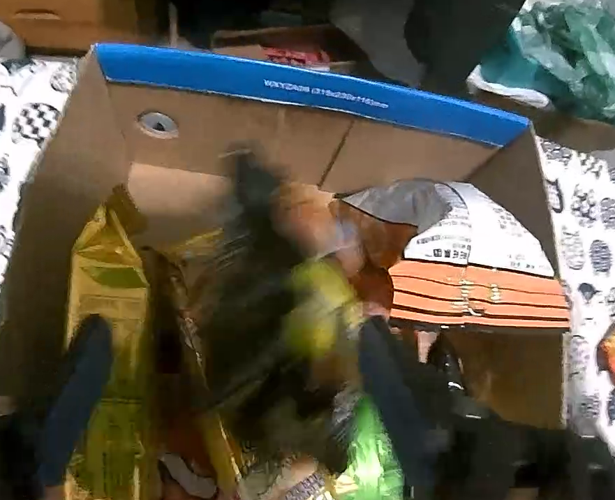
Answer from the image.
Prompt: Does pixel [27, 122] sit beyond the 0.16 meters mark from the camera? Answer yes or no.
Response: yes

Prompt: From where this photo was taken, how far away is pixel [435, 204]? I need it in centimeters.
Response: approx. 16.8 centimeters

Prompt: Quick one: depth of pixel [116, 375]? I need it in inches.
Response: approx. 5.2 inches

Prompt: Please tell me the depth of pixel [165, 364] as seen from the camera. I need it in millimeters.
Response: approx. 155 millimeters

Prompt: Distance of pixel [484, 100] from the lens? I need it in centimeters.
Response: approx. 44.4 centimeters

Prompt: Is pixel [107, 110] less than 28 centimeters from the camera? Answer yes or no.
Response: yes

